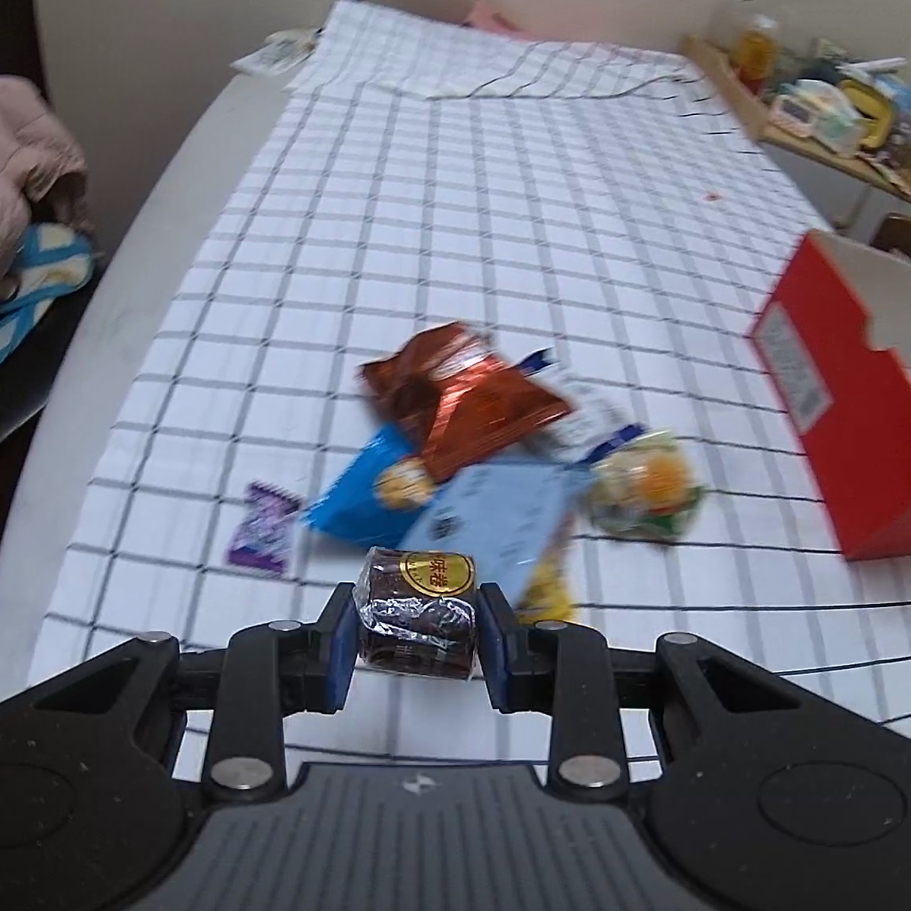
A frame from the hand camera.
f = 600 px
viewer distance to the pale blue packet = 230 mm
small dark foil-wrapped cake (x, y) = (416, 613)
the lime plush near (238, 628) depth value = no lime plush visible
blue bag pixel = (375, 495)
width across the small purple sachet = 27 mm
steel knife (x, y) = not in frame
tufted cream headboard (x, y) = not in this picture
